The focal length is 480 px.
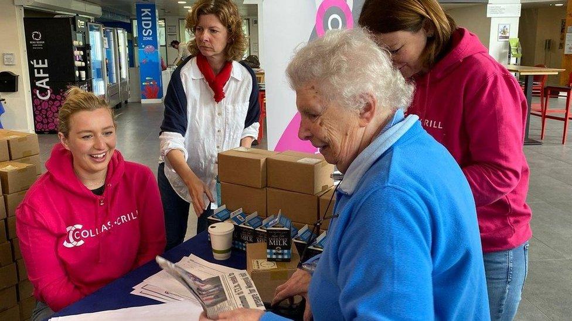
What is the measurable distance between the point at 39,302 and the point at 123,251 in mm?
345

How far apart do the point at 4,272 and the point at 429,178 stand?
242cm

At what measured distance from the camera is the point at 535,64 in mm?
20281

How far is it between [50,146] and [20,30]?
2410 millimetres

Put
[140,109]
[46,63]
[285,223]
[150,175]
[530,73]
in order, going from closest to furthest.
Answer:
[285,223], [150,175], [530,73], [46,63], [140,109]

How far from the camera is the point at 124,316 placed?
1413mm

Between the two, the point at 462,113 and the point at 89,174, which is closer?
the point at 462,113

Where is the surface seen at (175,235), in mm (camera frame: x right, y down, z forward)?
(-565, 387, 2439)

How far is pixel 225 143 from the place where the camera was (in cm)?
245

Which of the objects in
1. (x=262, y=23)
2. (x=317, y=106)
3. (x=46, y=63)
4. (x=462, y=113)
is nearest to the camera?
(x=317, y=106)

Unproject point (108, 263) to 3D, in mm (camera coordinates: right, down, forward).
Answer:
(-702, 411, 1890)

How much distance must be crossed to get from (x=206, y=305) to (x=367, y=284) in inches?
20.1

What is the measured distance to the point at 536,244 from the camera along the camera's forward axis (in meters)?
4.02

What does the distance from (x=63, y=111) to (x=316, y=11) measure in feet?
6.56

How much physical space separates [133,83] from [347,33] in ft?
51.2

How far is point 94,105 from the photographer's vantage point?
1.93 metres

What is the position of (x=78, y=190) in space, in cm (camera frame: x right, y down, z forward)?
(-78, 12, 180)

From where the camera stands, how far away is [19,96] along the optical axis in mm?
8781

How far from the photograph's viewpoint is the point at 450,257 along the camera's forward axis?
34.2 inches

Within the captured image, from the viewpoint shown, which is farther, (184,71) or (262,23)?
(262,23)

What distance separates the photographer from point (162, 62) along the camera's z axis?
1527cm

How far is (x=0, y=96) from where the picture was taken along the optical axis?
27.4ft

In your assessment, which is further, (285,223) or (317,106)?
(285,223)
